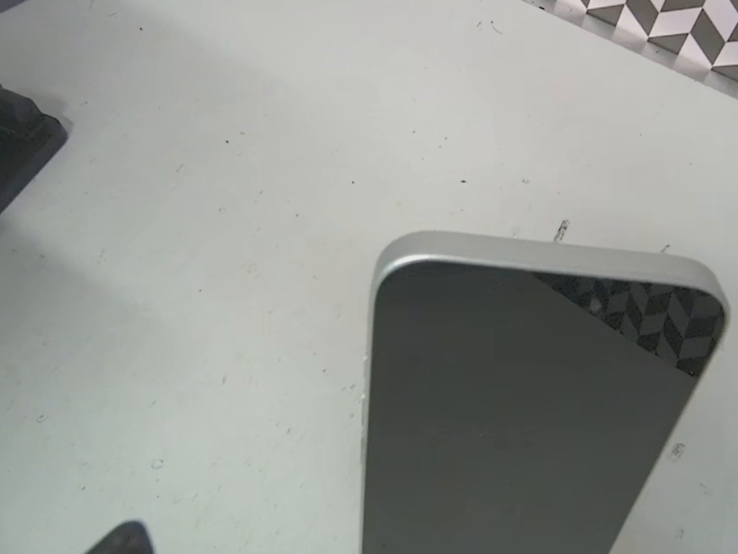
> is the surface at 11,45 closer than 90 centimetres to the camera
yep
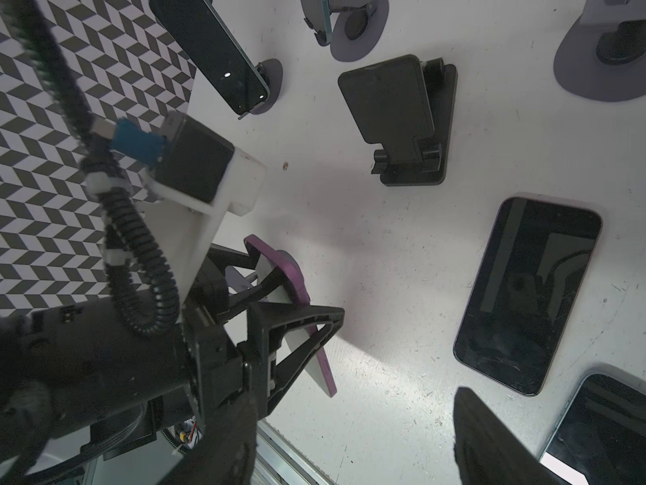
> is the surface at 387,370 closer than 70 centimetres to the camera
yep
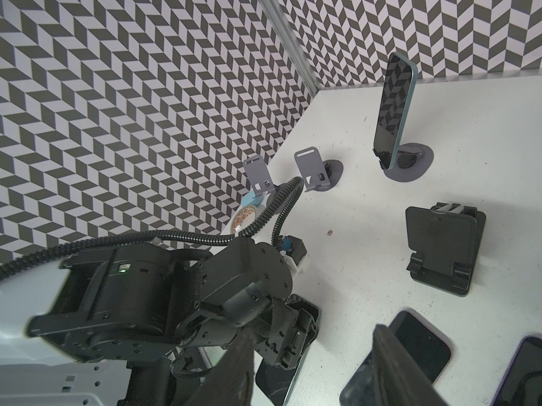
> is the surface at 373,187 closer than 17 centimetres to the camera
nope
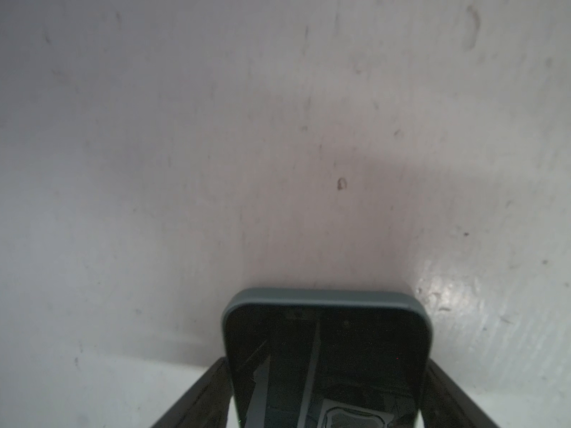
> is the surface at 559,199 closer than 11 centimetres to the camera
yep
